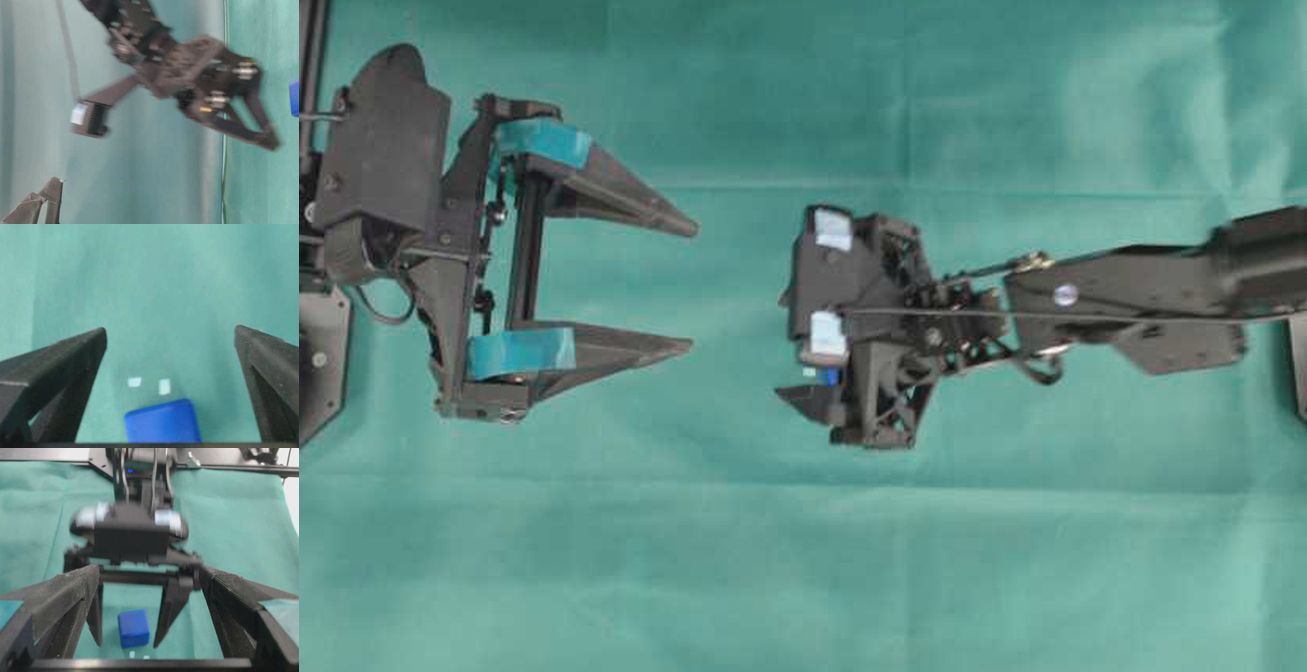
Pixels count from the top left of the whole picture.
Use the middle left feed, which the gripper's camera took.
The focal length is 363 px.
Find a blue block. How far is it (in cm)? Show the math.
Pixel: (160, 422)
Endpoints: (126, 430), (197, 419)
Size in pixels = sqrt((197 - 126)**2 + (430 - 419)**2) = 72 px
Real size ~ 4.5 cm
Depth = focal length * real size / size in pixels = 363 * 4.5 / 72 = 22.7 cm
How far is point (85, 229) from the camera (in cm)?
26.2
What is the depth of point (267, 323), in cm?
25.5
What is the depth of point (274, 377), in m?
0.116
